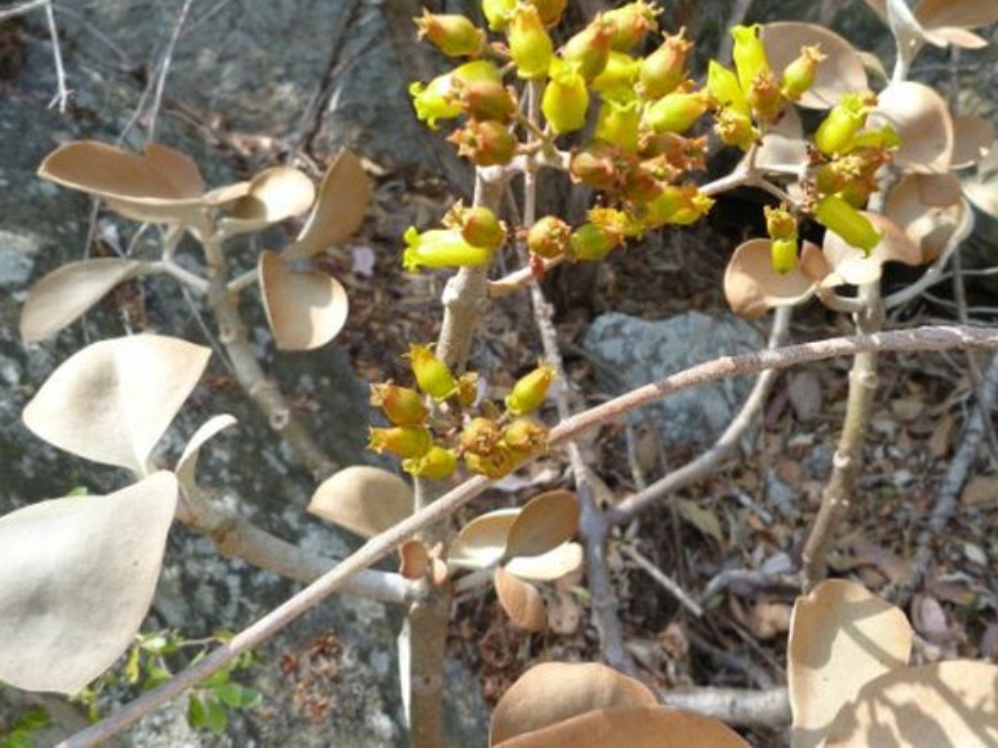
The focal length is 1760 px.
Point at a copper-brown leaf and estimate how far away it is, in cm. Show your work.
Position in the image: (70, 294)
Endpoints: (21, 326), (129, 258)
Apparent size = √((129 − 21)² + (326 − 258)²) = 128 px
Real size ≈ 7.5 cm
Distance = focal length × real size ÷ apparent size = 1760 × 7.5 ÷ 128 = 103.1 cm
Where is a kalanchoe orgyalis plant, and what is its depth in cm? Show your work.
Position in the image: (207, 226)
Endpoints: (41, 175), (353, 233)
Apparent size = √((353 − 41)² + (233 − 175)²) = 317 px
Real size ≈ 18.5 cm
Distance = focal length × real size ÷ apparent size = 1760 × 18.5 ÷ 317 = 102.7 cm
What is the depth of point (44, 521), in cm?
80.4
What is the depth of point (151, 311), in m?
1.428
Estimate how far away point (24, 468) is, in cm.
117.0
